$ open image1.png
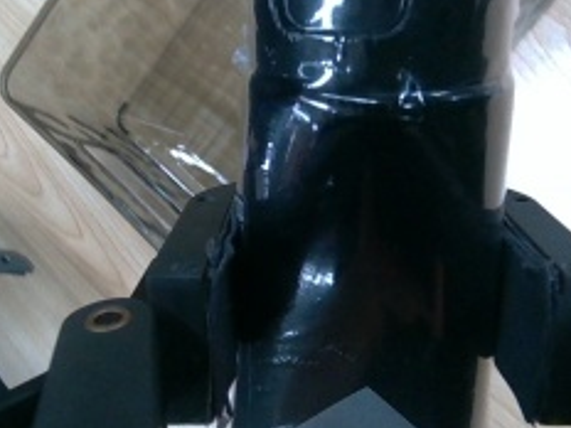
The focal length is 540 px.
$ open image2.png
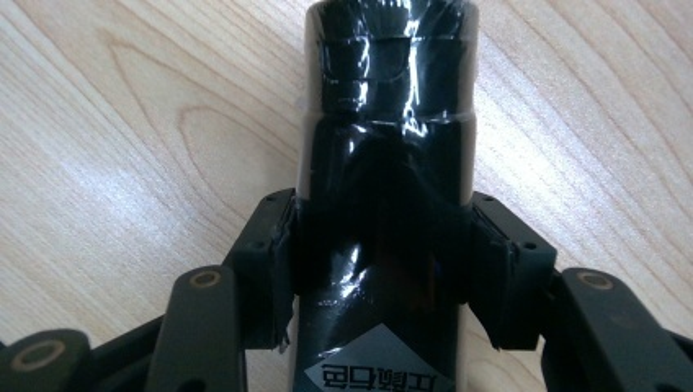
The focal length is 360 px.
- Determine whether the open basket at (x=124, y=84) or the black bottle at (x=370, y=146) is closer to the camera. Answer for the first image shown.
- The black bottle sits closer.
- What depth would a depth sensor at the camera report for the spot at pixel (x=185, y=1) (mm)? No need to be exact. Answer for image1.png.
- Looks like 284 mm.
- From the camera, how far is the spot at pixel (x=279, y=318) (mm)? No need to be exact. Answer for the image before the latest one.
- I'd estimate 80 mm.
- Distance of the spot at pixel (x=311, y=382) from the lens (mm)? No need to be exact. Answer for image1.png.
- That's 78 mm.
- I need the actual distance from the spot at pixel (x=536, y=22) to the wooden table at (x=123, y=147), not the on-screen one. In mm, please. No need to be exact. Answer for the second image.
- That's roughly 127 mm.
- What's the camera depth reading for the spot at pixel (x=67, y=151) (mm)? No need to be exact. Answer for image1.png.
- 223 mm or so.
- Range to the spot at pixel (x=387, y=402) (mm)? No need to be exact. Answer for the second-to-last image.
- Around 77 mm.
